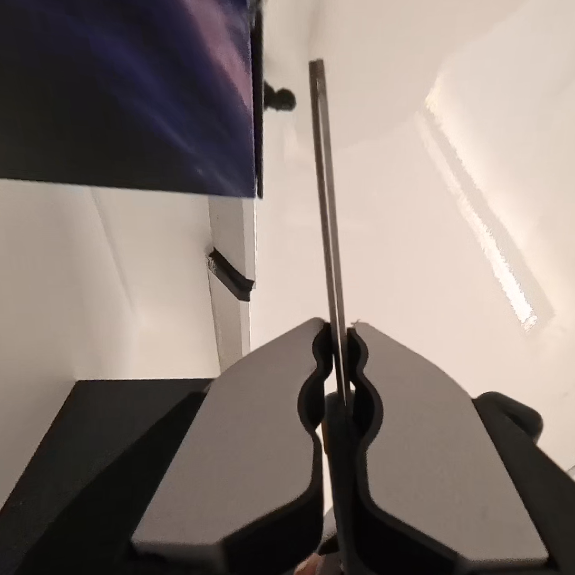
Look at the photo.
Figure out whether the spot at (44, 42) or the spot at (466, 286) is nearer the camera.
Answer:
The spot at (44, 42).
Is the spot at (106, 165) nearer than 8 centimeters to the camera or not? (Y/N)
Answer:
N.
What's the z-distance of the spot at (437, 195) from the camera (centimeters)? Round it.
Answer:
62 centimeters.
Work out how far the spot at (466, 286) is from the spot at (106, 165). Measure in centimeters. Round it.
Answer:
67 centimeters.
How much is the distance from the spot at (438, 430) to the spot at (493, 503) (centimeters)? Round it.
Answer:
2 centimeters.
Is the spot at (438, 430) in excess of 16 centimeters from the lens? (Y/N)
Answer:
N.
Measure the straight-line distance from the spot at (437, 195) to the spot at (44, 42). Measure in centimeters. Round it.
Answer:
57 centimeters.
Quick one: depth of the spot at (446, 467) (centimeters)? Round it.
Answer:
7 centimeters.
